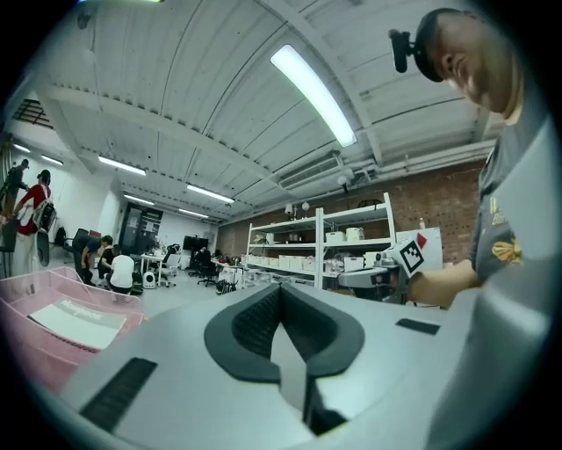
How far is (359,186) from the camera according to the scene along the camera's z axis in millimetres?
2174

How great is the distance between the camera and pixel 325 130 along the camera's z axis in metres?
1.567

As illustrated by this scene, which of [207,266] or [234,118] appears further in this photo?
[207,266]

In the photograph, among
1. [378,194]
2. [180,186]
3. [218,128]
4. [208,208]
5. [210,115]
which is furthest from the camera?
[208,208]

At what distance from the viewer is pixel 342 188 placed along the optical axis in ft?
7.793

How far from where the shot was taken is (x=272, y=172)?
264.3 centimetres

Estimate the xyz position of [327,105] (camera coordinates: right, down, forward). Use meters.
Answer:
(0.425, -1.020, 0.922)

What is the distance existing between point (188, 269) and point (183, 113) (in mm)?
6020

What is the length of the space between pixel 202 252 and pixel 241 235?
159.6 centimetres

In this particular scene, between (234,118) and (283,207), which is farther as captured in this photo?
(283,207)

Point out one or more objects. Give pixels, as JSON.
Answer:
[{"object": "organizer", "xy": [27, 293]}, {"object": "notebook", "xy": [74, 323]}]

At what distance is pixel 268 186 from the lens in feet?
10.584

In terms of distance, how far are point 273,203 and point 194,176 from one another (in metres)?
2.288

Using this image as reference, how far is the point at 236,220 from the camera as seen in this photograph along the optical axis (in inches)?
205.44

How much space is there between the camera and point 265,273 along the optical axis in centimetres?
240.1

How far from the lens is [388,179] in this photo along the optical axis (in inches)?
73.20

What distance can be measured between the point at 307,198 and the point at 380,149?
173.4 centimetres

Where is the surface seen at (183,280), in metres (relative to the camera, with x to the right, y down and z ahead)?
(-3.123, 1.967, 3.613)
